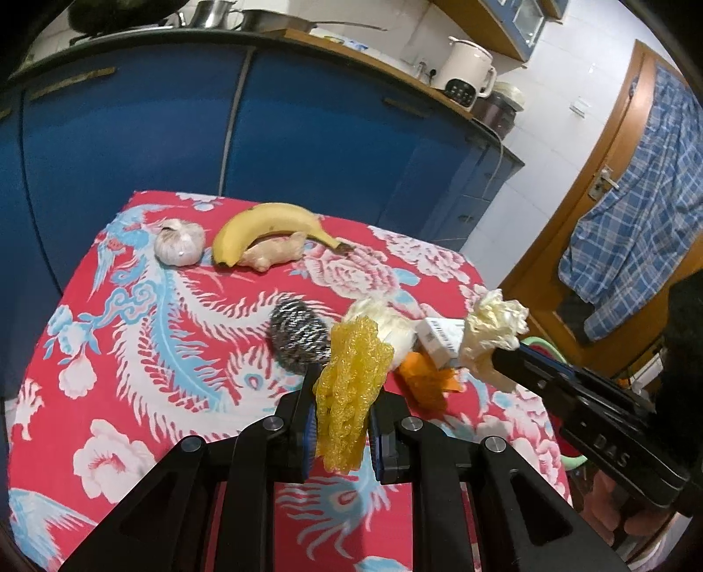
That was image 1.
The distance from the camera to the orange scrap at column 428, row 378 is two hundred twenty-one millimetres.
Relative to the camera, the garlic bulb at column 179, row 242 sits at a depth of two hundred twelve millimetres.
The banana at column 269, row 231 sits two hundred ninety-two millimetres from the camera.
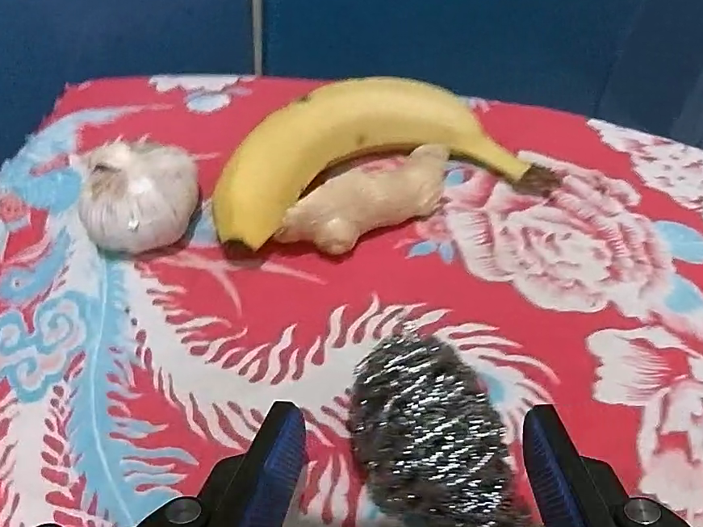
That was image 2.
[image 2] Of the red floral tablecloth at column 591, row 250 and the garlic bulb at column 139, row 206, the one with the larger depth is the red floral tablecloth.
